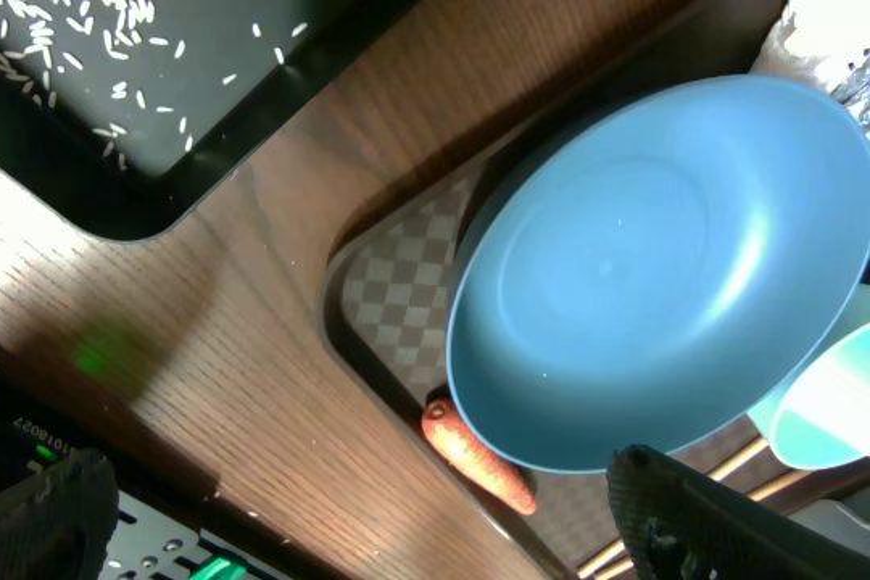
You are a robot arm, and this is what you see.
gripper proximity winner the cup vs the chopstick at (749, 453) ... The cup.
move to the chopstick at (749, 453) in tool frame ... Right by 287 mm / down by 201 mm / forward by 218 mm.
